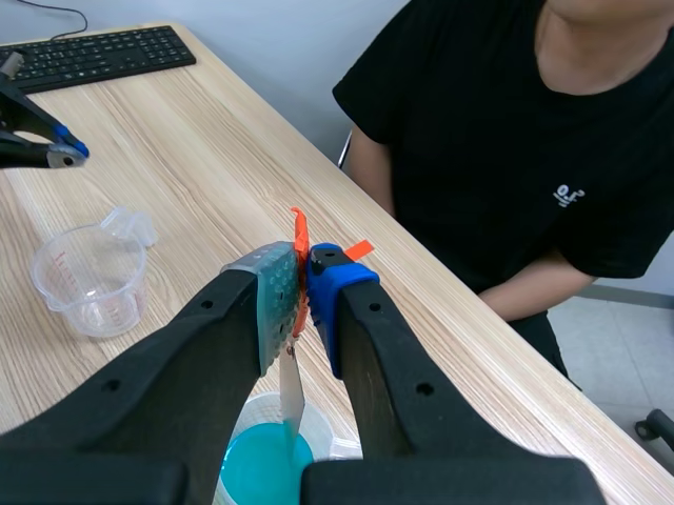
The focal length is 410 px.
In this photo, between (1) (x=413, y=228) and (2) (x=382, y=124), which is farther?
(1) (x=413, y=228)

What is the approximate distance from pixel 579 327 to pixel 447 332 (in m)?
1.190

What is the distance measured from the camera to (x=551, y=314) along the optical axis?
4.777ft

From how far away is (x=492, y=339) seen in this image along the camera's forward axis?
20.08 inches

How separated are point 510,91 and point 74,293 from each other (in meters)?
0.545

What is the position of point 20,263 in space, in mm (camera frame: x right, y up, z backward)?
(-360, -15, -452)

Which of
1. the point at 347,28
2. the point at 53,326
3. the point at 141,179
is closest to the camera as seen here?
the point at 53,326

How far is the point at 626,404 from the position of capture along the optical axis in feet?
4.238

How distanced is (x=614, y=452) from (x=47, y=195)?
739 millimetres

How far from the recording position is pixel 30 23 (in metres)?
0.829

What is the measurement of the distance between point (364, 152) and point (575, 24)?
37.3cm

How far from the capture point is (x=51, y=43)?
0.680 meters

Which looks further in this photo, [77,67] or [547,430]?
[77,67]

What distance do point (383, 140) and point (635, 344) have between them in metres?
1.341

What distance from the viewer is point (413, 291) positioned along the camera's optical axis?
532 millimetres

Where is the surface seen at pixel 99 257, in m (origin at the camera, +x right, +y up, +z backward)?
(-0.259, -0.007, -0.433)

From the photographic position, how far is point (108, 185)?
54.3cm

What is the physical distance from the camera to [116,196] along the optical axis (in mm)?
534

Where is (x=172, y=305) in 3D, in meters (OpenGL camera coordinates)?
(-0.191, -0.062, -0.457)

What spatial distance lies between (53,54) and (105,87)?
0.348ft

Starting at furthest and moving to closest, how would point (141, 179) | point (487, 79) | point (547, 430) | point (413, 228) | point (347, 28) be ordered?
point (347, 28), point (413, 228), point (141, 179), point (487, 79), point (547, 430)

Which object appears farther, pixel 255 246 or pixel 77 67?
pixel 77 67

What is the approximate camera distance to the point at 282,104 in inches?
37.97
